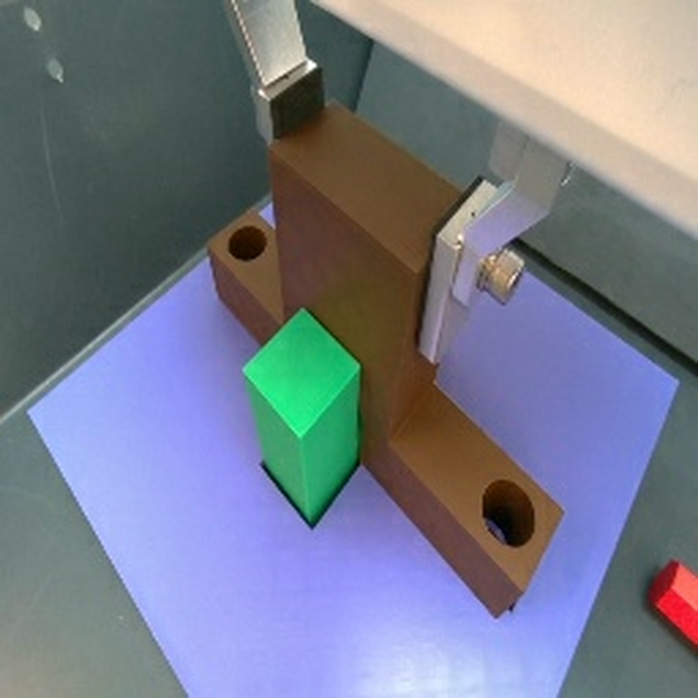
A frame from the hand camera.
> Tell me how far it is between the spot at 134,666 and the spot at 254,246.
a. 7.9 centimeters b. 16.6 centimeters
b. 16.6 centimeters
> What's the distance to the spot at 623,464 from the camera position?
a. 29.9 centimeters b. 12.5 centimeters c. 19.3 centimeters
c. 19.3 centimeters
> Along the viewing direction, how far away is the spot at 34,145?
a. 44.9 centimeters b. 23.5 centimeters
b. 23.5 centimeters
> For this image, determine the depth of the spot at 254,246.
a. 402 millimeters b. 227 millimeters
b. 227 millimeters
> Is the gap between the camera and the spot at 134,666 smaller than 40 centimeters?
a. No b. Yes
b. Yes
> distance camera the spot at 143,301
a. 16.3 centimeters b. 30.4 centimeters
b. 30.4 centimeters
